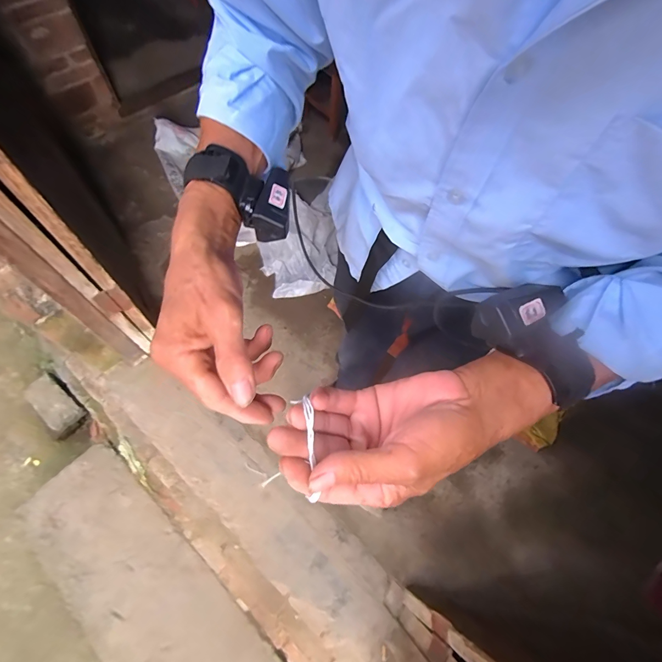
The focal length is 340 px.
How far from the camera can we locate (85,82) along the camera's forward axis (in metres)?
1.654

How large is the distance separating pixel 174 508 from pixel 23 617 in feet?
1.999

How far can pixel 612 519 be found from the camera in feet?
4.225

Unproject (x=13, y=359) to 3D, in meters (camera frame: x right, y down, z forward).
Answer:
(-1.440, 0.128, 1.548)

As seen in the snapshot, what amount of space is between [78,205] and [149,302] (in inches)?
17.81

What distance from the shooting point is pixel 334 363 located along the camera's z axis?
1.327 metres

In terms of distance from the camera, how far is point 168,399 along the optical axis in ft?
3.854

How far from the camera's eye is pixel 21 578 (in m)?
1.192

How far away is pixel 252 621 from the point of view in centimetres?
106.0

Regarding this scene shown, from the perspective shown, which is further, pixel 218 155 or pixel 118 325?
pixel 118 325

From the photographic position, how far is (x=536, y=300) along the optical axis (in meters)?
0.247

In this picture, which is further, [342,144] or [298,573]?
[342,144]

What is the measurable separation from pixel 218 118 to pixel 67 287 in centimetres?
85.1

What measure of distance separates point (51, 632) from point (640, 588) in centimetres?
192.9

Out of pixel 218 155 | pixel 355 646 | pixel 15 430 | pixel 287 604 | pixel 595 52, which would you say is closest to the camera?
pixel 595 52

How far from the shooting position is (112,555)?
106.7 centimetres

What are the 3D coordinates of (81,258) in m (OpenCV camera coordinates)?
(-0.635, -0.185, 0.869)

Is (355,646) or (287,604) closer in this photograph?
(355,646)

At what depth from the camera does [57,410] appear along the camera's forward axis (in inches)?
52.99

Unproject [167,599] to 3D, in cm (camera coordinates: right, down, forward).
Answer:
(-49.1, 80.4, 102.3)

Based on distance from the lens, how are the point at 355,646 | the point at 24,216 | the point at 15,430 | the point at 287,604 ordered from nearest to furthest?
the point at 24,216 → the point at 355,646 → the point at 287,604 → the point at 15,430

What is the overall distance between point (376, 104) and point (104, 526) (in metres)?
1.412

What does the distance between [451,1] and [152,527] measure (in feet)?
4.677
